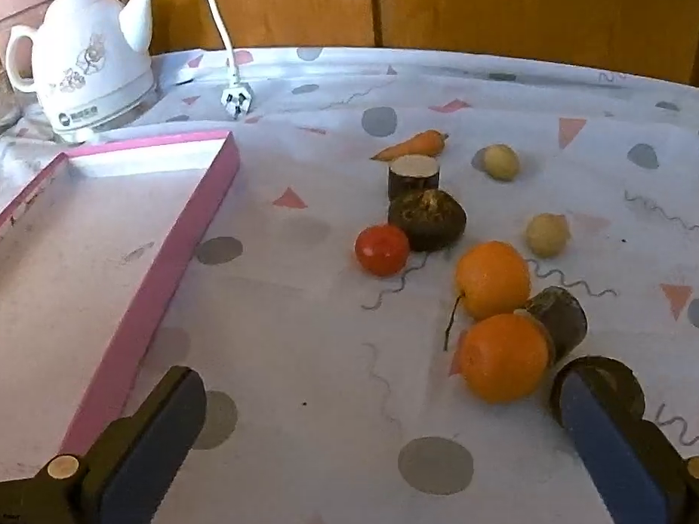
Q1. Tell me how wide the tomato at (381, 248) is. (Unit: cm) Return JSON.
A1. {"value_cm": 2.9}

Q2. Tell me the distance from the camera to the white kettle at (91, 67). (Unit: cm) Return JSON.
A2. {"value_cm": 40.1}

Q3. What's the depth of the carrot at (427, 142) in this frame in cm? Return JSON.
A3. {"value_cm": 35.1}

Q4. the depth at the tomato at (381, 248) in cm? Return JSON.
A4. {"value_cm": 24.9}

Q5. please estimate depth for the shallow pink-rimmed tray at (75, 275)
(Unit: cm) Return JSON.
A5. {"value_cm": 25.6}

